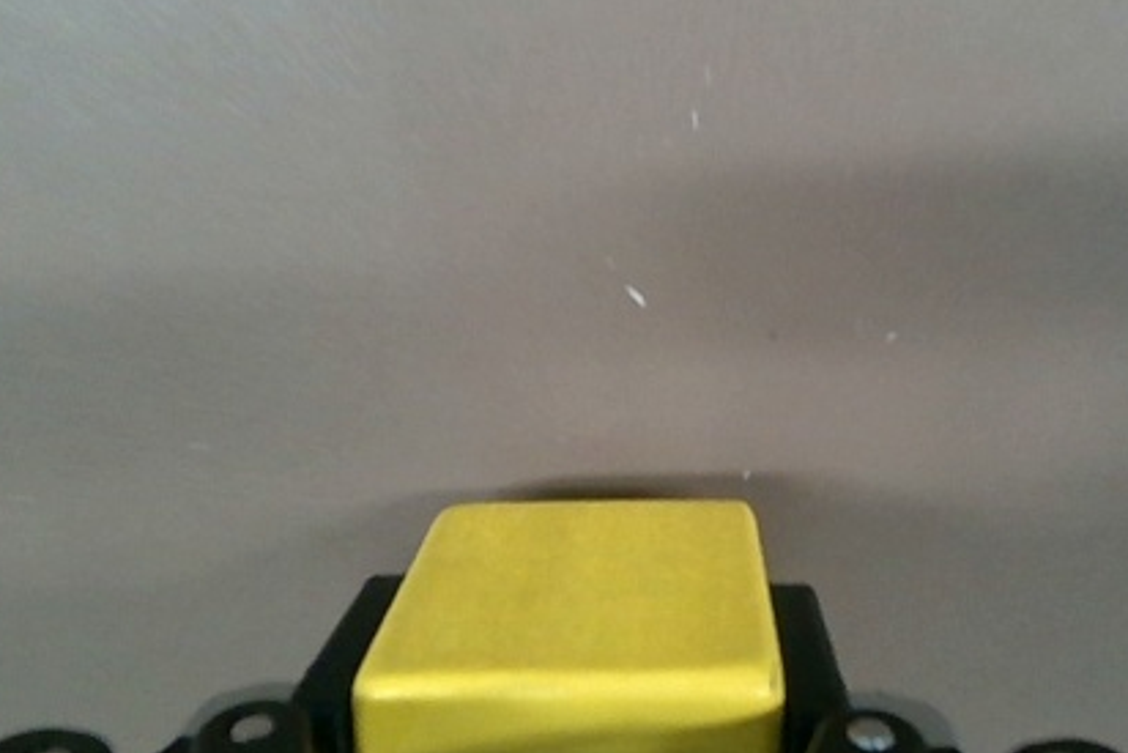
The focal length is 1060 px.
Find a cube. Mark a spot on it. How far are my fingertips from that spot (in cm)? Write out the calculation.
Where the fingertips would meet: at (597, 641), depth ≈ 16.4 cm
Cube: at (573, 691), depth ≈ 12.2 cm
Ahead = object depth - fingertip depth = 12.2 - 16.4 = -4.2 cm
Right of the fingertips ≈ 0.0 cm
Down from the fingertips ≈ -1.0 cm
Straight-line distance = √(ahead² + right² + down²) = √((-4.2)² + 0.0² + (-1.0)²) = 4.3 cm
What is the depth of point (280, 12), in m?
0.173
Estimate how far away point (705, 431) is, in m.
0.184
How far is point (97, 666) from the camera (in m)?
0.196
